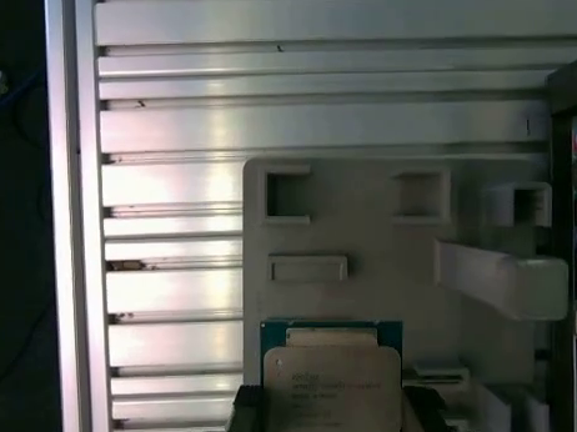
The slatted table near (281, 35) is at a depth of 367 mm.
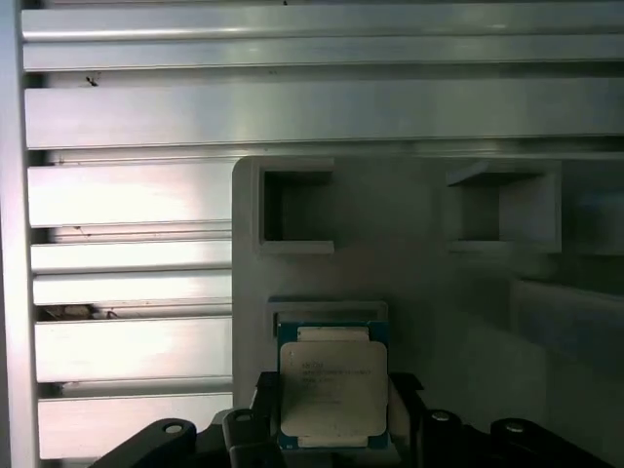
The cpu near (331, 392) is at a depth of 151 mm.
